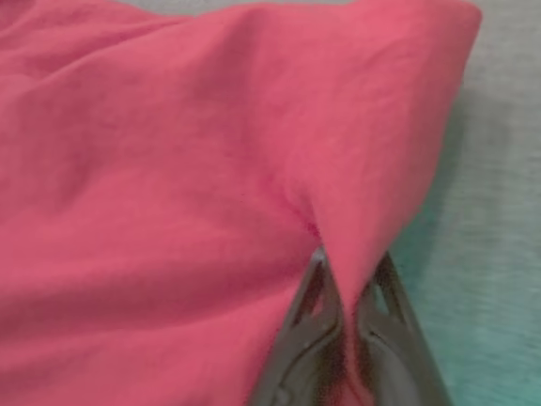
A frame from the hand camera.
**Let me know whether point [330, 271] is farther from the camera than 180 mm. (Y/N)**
N

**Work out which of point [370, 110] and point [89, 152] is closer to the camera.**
point [370, 110]

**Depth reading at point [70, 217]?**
130 mm

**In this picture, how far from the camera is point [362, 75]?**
100 mm

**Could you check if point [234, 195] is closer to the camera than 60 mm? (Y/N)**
N

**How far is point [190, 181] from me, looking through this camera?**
118 mm

